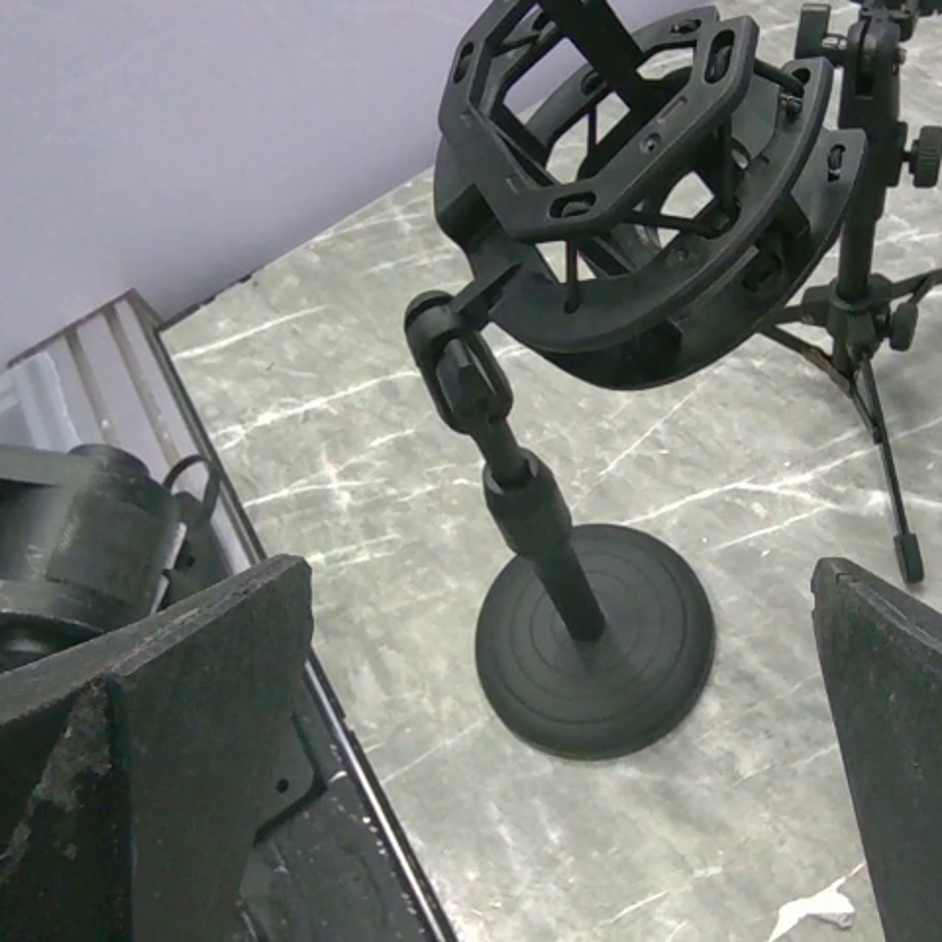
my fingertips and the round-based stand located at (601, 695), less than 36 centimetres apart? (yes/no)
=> Yes
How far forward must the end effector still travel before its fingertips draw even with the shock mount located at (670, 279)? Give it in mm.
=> ~53 millimetres
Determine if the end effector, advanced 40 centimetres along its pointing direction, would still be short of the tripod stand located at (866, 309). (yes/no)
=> No
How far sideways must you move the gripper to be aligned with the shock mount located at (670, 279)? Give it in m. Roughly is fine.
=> Right by 0.02 metres
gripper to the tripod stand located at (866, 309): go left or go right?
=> Right
